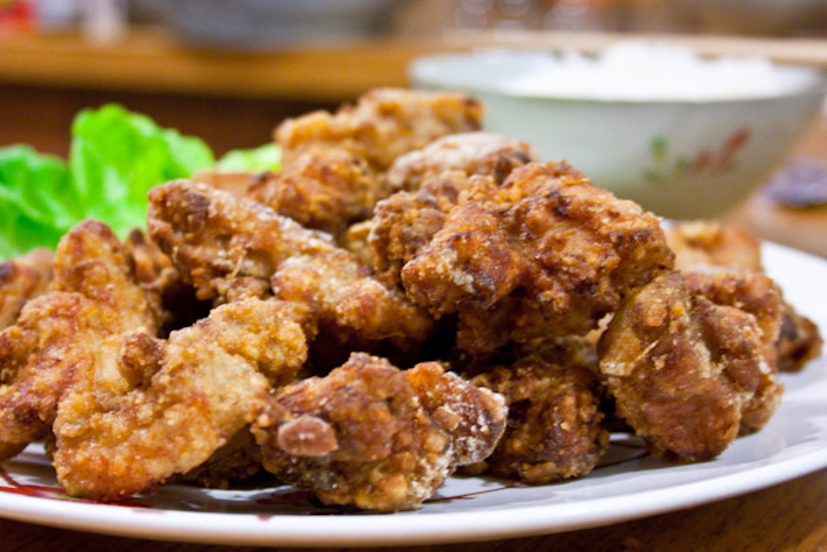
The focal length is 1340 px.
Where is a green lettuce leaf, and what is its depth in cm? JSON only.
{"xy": [127, 162], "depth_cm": 48.9}
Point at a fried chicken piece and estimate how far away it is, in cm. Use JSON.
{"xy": [277, 263], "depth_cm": 33.0}
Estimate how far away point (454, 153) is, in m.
0.354
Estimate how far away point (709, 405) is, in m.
0.308
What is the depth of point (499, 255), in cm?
30.4
